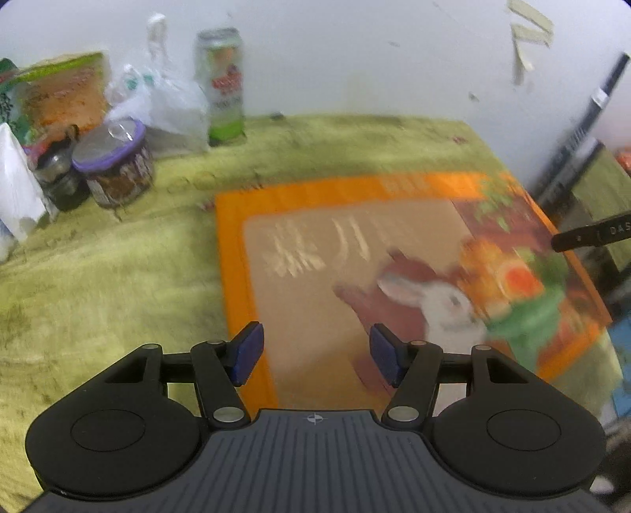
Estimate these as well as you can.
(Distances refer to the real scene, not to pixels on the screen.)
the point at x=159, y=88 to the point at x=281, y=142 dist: 7.7 inches.
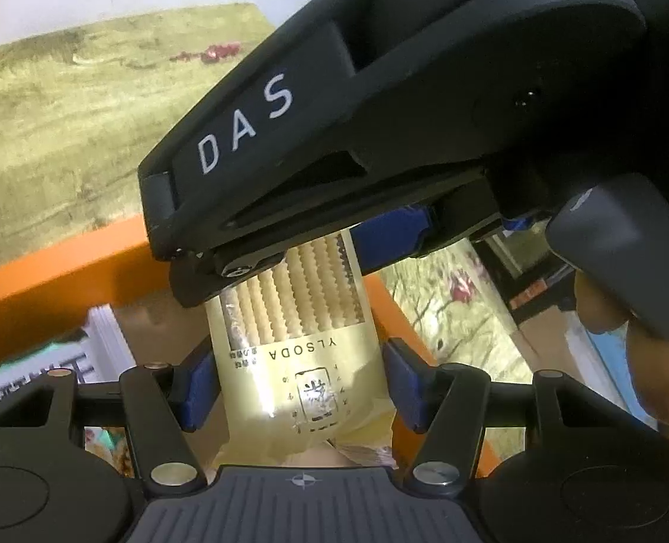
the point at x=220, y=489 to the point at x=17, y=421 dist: 1.9 inches.
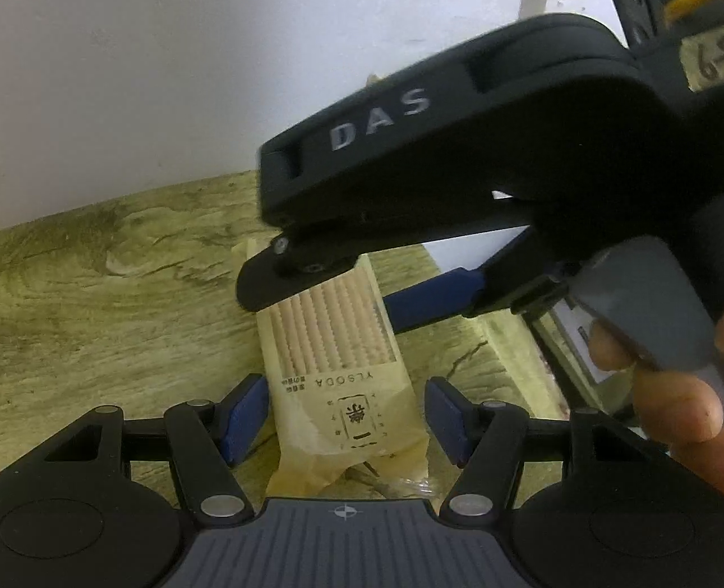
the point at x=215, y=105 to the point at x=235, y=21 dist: 1.7 inches.
